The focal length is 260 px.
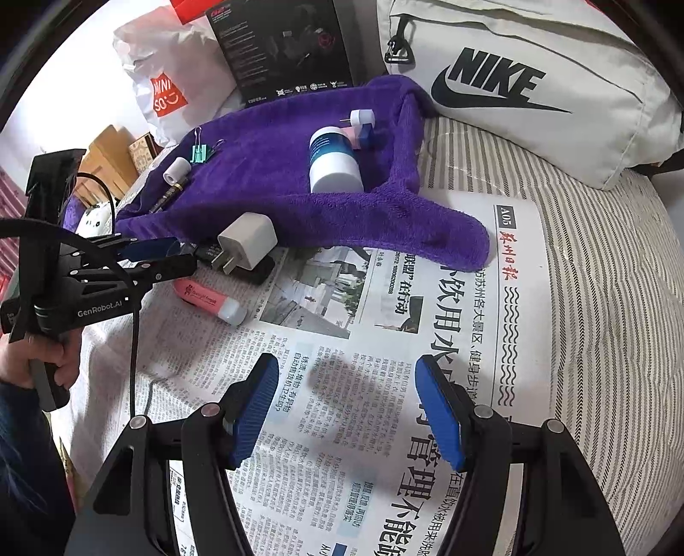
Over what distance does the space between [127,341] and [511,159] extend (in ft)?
1.30

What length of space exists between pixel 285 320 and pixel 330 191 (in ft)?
0.29

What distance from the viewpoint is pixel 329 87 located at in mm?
325

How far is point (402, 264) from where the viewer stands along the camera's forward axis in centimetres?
15.9

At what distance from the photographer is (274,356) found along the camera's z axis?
11.1 centimetres

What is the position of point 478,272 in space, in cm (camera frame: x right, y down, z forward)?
(7.8, -1.1, 14.3)

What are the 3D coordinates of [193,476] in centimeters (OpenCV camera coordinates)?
(-3.8, 4.6, 4.5)

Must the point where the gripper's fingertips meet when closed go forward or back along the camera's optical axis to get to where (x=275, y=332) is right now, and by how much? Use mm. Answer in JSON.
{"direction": "forward", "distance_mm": 25}

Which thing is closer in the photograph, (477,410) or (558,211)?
(477,410)

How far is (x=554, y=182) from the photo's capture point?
0.17 meters

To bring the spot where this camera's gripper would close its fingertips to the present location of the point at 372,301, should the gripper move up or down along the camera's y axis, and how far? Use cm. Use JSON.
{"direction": "up", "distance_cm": 3.0}

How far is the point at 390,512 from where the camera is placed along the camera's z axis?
0.09 metres

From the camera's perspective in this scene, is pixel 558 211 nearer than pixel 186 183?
Yes

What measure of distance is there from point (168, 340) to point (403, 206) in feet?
0.62

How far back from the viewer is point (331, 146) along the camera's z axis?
0.17 meters

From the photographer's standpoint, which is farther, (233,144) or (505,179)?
(233,144)

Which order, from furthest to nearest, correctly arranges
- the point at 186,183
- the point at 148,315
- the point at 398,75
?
the point at 186,183
the point at 398,75
the point at 148,315

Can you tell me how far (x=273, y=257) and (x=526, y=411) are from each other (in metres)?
0.19

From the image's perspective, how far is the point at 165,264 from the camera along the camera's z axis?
16.0cm

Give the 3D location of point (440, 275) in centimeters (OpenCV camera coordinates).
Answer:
(5.5, -0.9, 14.9)

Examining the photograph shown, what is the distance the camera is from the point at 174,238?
204 mm

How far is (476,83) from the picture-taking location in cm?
16.9

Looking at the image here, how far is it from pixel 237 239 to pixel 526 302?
0.578ft

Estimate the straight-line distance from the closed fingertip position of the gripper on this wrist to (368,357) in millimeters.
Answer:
12

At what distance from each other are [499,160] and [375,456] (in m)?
0.25

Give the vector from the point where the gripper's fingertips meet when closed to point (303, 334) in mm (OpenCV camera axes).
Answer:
(-27, -11, 20)

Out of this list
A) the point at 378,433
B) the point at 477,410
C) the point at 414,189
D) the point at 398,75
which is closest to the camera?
the point at 477,410
